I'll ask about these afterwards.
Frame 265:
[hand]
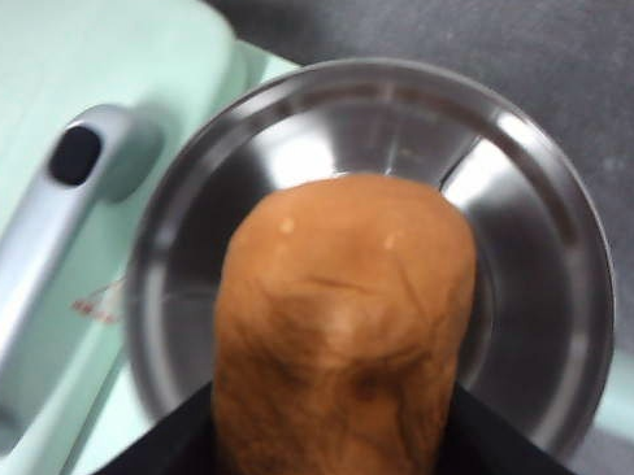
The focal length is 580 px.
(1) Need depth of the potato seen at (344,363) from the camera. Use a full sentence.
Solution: Along the camera's viewing axis, the potato seen at (344,363) is 8.9 centimetres out.
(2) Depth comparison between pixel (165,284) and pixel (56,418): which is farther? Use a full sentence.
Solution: When pixel (165,284) and pixel (56,418) are compared by camera distance, the farther is pixel (56,418).
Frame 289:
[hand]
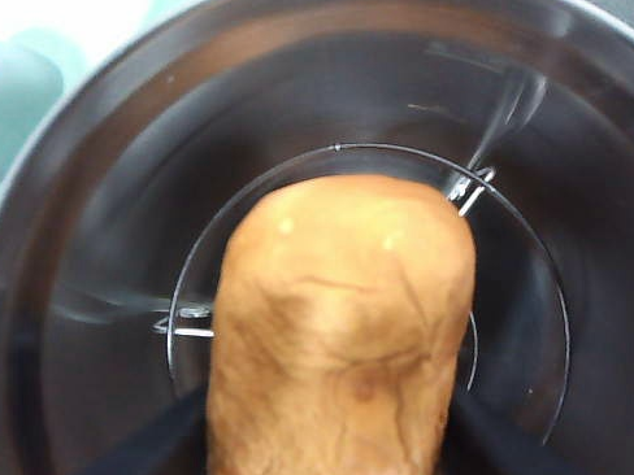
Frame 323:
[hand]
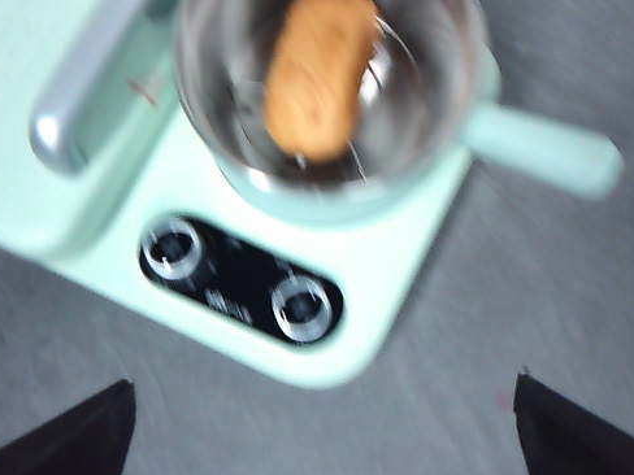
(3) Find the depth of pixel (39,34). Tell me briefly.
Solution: The camera depth at pixel (39,34) is 34.9 centimetres.
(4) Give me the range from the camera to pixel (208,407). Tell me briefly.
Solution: From the lens, pixel (208,407) is about 39.6 centimetres away.
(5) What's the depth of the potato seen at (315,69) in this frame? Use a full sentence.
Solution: Along the camera's viewing axis, the potato seen at (315,69) is 29.0 centimetres out.
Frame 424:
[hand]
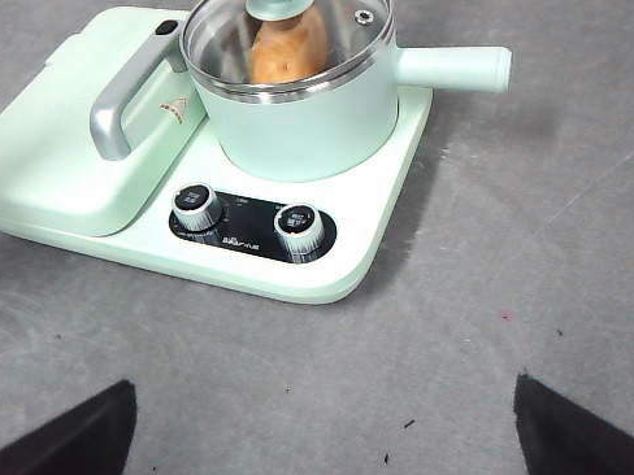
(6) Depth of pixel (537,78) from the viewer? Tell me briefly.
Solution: Pixel (537,78) is at a depth of 56.5 centimetres.
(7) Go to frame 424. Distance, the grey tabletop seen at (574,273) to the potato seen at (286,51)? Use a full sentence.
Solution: From the grey tabletop seen at (574,273) to the potato seen at (286,51) it is 26.5 centimetres.
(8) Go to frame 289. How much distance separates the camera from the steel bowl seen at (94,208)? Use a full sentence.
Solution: The depth of the steel bowl seen at (94,208) is 11.5 centimetres.
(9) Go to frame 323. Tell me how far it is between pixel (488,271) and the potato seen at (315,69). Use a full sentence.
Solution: The straight-line distance between pixel (488,271) and the potato seen at (315,69) is 20.3 centimetres.
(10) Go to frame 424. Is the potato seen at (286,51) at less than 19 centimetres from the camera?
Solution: no
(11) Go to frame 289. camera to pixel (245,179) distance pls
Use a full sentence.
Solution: Seen from the camera, pixel (245,179) lies at a depth of 13.8 centimetres.
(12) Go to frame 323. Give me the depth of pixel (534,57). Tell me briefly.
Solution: The camera is separated from pixel (534,57) by 44.2 centimetres.
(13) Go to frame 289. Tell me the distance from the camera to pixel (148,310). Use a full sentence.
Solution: The distance between the camera and pixel (148,310) comes out to 14.4 centimetres.
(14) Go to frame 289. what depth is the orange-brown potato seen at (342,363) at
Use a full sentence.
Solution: The camera is separated from the orange-brown potato seen at (342,363) by 9.0 centimetres.
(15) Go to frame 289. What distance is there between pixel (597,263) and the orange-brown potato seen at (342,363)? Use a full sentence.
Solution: Going straight from pixel (597,263) to the orange-brown potato seen at (342,363) covers 6.8 centimetres.
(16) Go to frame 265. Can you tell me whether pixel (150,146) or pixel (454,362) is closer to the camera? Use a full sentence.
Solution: Of pixel (150,146) and pixel (454,362), the shallower in depth is pixel (454,362).
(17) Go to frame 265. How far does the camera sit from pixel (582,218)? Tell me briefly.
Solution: Measured from the camera, pixel (582,218) is 17.7 centimetres away.
